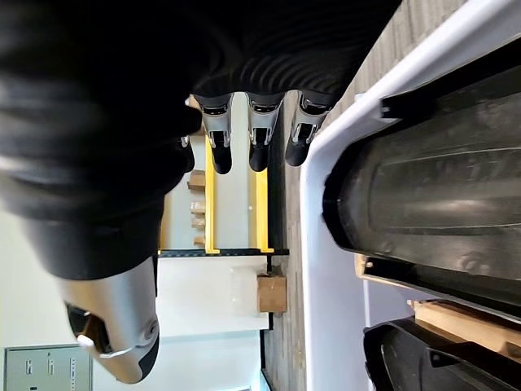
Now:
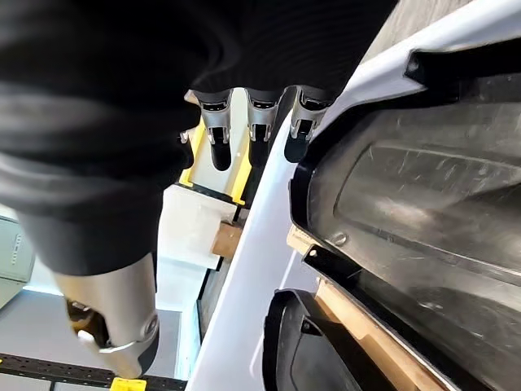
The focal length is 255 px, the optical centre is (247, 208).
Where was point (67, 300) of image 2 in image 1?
on the gripper
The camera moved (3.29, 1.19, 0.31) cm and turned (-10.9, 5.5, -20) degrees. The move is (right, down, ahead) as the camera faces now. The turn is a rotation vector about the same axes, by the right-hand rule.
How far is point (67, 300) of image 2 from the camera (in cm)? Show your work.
Match in image 1: it moves with the camera, so can't triangulate
Depth by eye ≈ 7.3 cm
